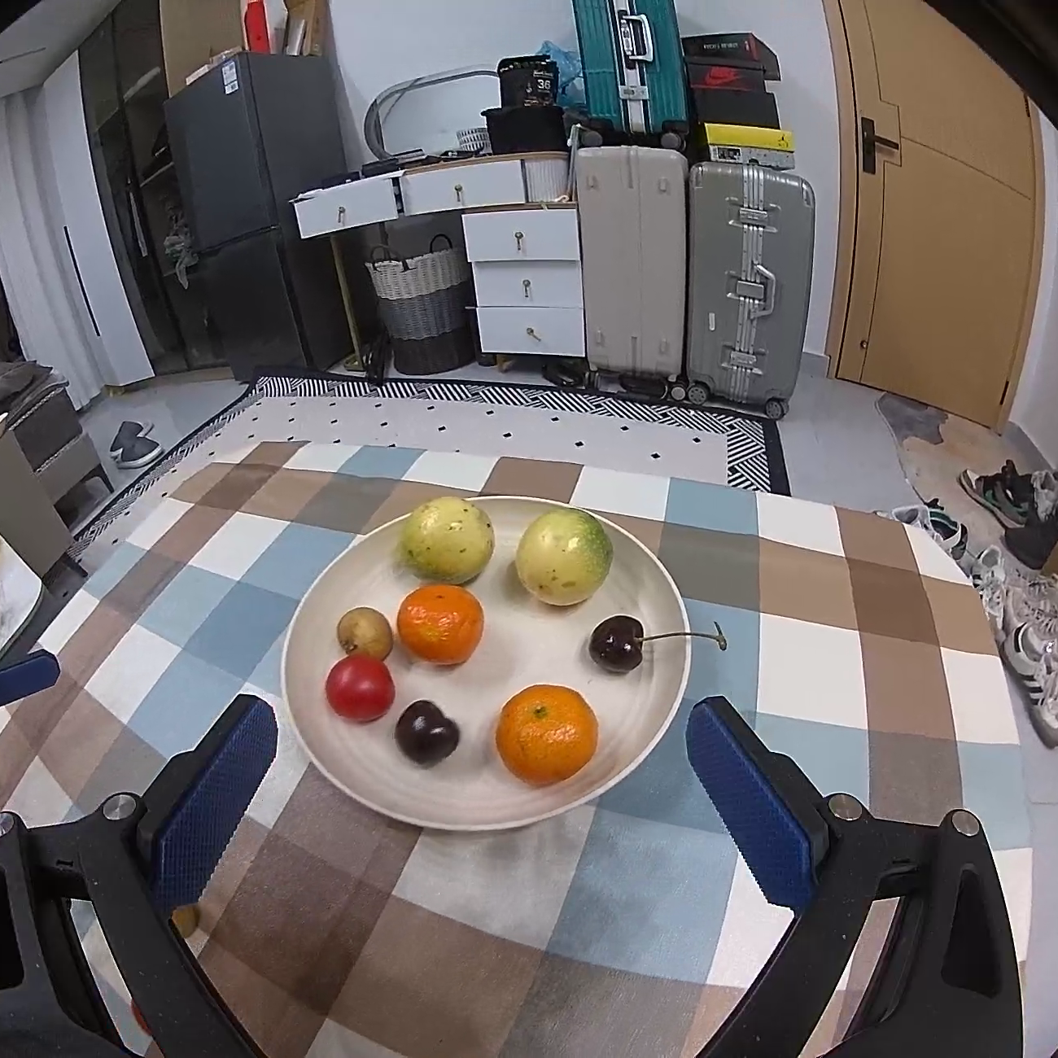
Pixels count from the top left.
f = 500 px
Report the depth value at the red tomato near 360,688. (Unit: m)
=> Around 0.267 m.
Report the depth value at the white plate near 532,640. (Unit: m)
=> Around 0.313 m.
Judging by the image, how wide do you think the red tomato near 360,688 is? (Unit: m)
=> Probably around 0.040 m.
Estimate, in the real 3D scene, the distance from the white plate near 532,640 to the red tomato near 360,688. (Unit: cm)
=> Looks like 11.2 cm.
